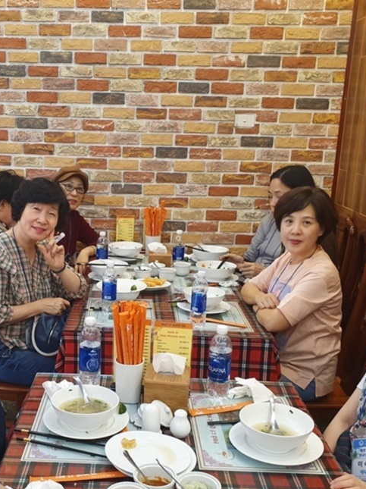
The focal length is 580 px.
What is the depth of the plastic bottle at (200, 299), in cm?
230.5
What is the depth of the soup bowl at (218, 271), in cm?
297.7
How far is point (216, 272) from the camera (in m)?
2.941
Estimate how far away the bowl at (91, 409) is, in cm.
152.0
